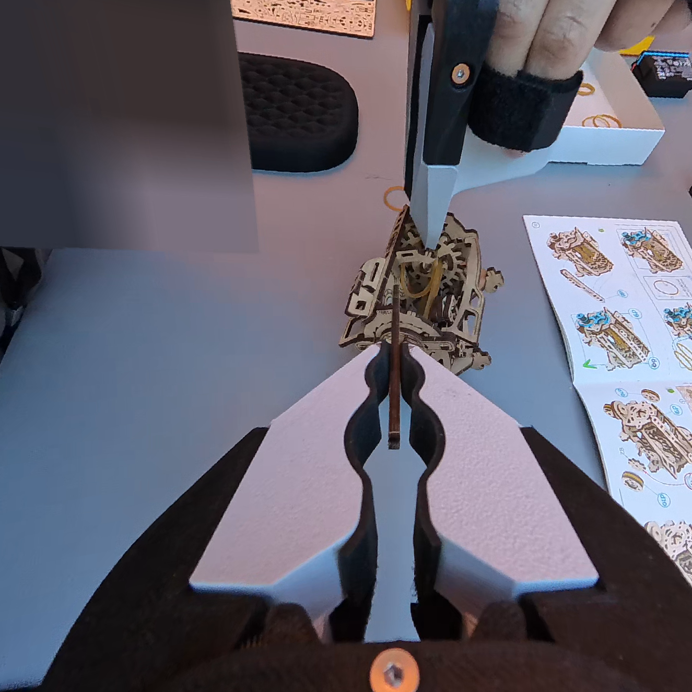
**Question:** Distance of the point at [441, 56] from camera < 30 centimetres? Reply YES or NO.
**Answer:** YES

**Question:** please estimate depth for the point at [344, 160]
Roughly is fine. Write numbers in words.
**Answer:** thirty-seven centimetres

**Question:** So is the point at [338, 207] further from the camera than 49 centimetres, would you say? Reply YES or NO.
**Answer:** NO

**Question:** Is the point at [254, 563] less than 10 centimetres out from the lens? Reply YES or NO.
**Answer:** YES

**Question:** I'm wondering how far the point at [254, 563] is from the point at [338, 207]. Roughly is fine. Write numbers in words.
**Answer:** thirty-one centimetres

